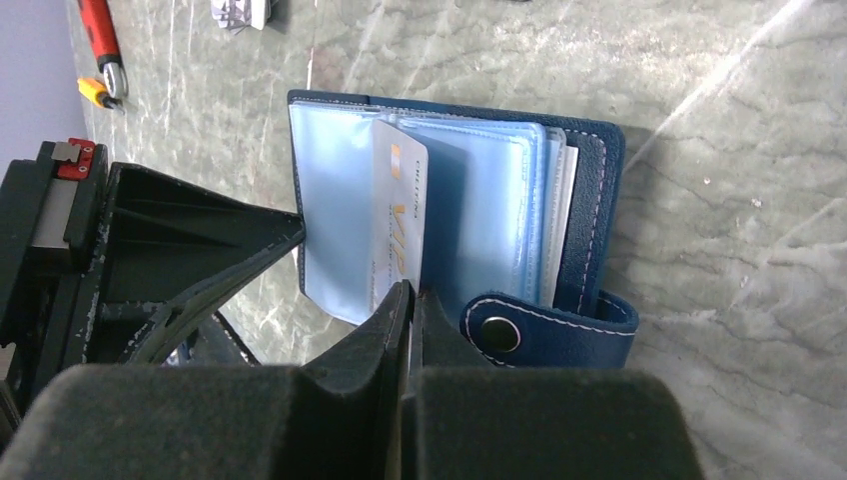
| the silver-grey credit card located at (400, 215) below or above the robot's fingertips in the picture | Above |
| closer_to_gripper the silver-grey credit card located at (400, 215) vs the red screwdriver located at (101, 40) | The silver-grey credit card |
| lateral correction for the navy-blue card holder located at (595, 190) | Right: 1.8 inches |
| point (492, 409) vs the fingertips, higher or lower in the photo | Lower |
